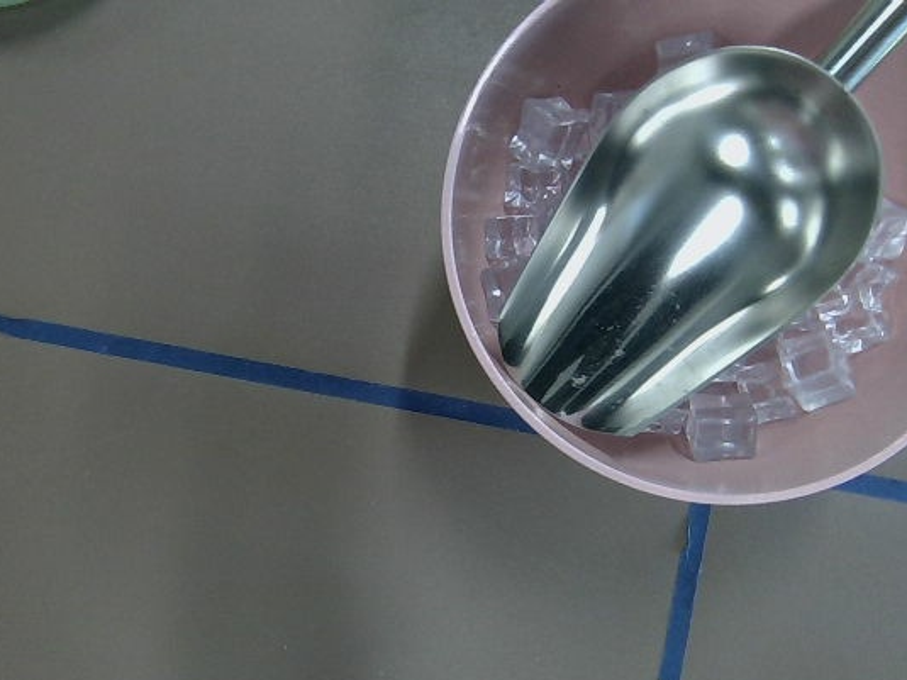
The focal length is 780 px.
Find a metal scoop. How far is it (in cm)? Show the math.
Location: (724, 199)
Opposite edges: (634, 99), (826, 291)
Span in the image = sqrt((826 - 634)**2 + (291 - 99)**2) = 272 px
Actual span ~ 9.7 cm
Depth = focal length * actual span / span in the image = 780 * 9.7 / 272 = 27.8 cm
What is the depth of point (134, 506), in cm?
37.2
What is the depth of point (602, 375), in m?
0.31
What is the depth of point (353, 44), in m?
0.37
